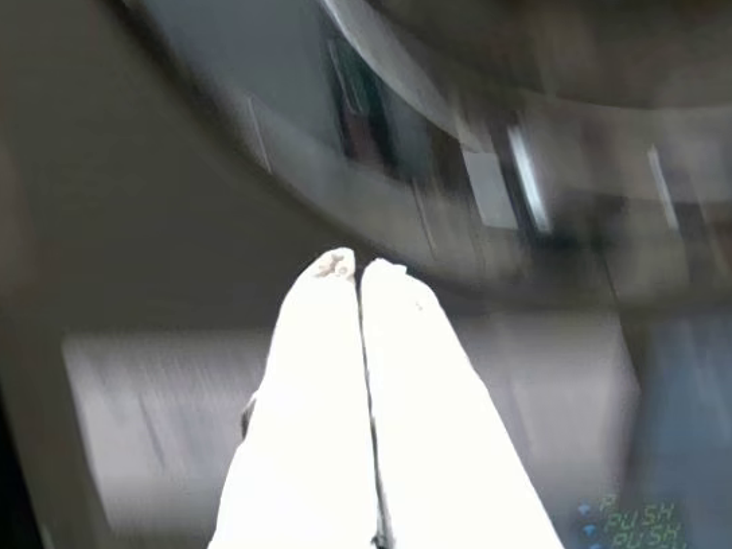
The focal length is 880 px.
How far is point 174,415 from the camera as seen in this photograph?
1.415 ft

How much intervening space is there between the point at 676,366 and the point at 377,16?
9.32 inches

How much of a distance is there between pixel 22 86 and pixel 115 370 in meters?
0.140

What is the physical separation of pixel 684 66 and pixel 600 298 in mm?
109

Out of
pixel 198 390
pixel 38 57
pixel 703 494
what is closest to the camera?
pixel 38 57

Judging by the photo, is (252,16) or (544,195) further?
(544,195)

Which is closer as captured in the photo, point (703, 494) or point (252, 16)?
point (252, 16)

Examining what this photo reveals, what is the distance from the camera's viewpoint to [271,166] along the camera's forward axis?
383 millimetres

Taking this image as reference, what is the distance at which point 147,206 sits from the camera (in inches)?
14.93

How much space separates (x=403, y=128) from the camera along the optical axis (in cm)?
38.6

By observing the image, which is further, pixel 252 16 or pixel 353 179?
pixel 353 179

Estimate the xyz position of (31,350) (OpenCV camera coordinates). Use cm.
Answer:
(-16.1, 3.6, 40.7)

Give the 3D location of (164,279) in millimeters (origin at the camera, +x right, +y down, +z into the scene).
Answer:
(-92, 2, 396)

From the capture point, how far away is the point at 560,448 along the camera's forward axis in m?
0.477

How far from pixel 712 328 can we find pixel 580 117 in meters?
0.137

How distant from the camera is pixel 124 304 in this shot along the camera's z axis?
1.309 ft

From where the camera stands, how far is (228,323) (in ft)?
1.348

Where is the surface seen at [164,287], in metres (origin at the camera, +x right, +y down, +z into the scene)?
(-0.093, 0.006, 0.398)

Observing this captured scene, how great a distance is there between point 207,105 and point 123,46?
41mm

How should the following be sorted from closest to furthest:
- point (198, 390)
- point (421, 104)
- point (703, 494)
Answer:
point (421, 104) → point (198, 390) → point (703, 494)

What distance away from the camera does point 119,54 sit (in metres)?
0.350

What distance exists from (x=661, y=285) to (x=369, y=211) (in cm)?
14.9

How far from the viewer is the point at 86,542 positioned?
0.472m
